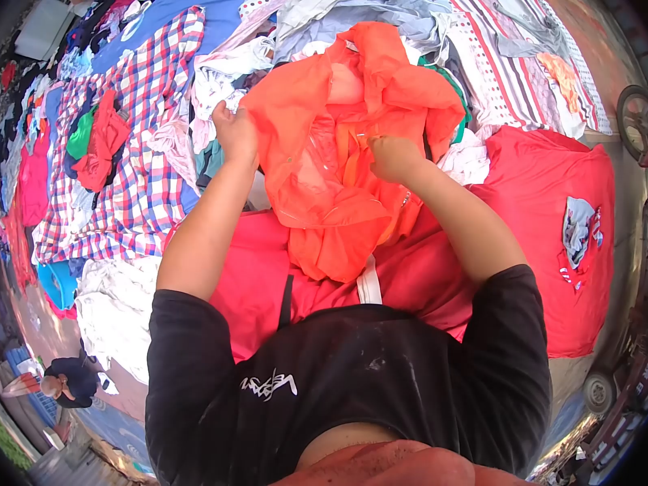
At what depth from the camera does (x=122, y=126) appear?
31.53 inches

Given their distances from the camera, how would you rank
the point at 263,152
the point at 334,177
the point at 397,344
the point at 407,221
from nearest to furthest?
1. the point at 397,344
2. the point at 263,152
3. the point at 407,221
4. the point at 334,177

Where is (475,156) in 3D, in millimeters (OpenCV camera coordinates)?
(490, -268, 657)

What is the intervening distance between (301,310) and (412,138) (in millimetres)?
449

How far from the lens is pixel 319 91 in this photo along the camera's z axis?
0.410 metres

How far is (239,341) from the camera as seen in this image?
0.423 meters

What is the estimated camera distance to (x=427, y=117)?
520 millimetres

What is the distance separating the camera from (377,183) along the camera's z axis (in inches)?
20.99

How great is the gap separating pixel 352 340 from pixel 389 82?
17.86 inches

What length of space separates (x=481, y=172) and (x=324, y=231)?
0.565m

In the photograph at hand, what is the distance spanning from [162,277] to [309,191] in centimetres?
31.5

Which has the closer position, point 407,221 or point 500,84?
point 407,221

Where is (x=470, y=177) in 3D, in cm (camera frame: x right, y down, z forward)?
(45.6, -19.7, 65.3)

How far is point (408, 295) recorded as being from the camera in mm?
426

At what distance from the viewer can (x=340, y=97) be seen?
1.553 ft

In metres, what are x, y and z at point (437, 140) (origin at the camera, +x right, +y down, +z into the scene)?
(0.280, -0.246, 0.527)

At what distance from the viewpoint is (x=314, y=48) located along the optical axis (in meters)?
0.544

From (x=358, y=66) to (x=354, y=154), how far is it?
220 millimetres

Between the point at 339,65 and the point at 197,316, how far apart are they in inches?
20.61

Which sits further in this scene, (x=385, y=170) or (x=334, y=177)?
(x=334, y=177)

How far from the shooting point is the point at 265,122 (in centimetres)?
41.8

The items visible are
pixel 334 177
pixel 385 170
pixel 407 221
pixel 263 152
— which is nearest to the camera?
pixel 385 170

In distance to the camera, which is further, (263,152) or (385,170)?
(263,152)
